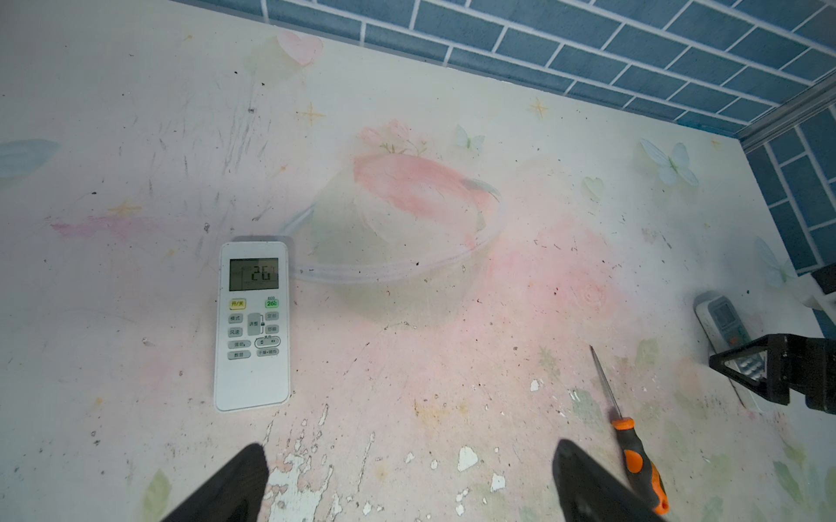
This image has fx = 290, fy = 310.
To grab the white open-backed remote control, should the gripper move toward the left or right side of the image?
left
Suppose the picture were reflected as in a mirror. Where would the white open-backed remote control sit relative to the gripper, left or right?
right
